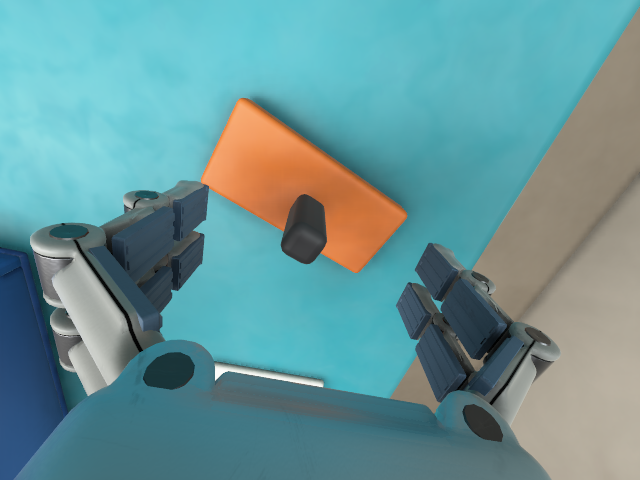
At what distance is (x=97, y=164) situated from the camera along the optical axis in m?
0.178

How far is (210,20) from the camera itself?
144 millimetres

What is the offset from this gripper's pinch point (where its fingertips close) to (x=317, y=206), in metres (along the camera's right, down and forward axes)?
(0.002, -0.025, -0.007)

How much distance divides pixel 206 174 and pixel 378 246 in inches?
4.92

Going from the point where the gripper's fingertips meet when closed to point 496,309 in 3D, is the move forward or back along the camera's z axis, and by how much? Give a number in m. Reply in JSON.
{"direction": "back", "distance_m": 0.048}

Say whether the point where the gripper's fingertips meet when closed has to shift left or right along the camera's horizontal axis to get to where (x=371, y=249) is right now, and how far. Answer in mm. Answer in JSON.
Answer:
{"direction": "right", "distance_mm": 41}

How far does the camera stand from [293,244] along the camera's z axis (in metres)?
0.113

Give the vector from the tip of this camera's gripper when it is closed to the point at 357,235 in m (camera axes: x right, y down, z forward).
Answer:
(0.030, -0.010, 0.036)

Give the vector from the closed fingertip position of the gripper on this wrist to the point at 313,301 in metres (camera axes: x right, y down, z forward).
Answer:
(-0.002, 0.048, 0.085)

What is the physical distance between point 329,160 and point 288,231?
0.069 meters

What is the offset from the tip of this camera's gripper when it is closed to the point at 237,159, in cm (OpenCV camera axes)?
(-4.7, -5.6, 1.1)

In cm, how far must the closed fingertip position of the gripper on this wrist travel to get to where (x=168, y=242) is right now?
7.3

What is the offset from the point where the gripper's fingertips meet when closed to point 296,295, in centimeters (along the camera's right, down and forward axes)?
(-1.7, 4.2, 8.1)

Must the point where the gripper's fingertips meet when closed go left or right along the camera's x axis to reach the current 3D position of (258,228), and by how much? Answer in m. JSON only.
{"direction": "left", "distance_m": 0.044}

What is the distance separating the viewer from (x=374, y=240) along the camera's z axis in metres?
0.186

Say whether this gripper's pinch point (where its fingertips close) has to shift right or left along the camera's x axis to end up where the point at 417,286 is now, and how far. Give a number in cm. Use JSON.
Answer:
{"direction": "right", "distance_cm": 6.1}

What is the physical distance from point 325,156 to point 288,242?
2.91 inches

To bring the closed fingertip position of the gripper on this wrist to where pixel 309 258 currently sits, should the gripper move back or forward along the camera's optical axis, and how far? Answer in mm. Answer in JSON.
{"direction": "back", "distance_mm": 33}

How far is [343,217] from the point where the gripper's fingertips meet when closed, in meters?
0.042

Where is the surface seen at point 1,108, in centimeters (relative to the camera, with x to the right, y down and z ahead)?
(-19.8, -8.2, 16.2)
